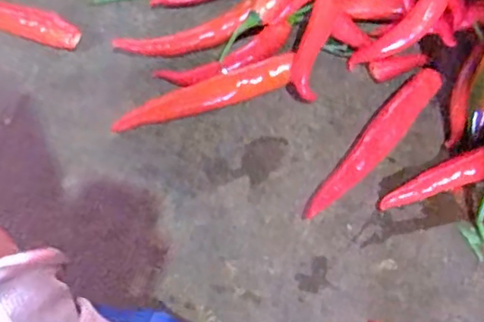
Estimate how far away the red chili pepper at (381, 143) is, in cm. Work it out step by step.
Opposite edges: (436, 70), (308, 219)
Real size ≈ 13.6 cm
Size in pixels = sqrt((436 - 308)^2 + (219 - 70)^2) = 196 px
Focal length ≈ 600 px
Distance = focal length * real size / size in pixels = 600 * 13.6 / 196 = 41.6 cm
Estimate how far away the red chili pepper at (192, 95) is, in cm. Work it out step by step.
Opposite edges: (112, 125), (290, 68)
Real size ≈ 13.7 cm
Size in pixels = sqrt((290 - 112)^2 + (125 - 68)^2) = 187 px
Distance = focal length * real size / size in pixels = 600 * 13.7 / 187 = 44.0 cm
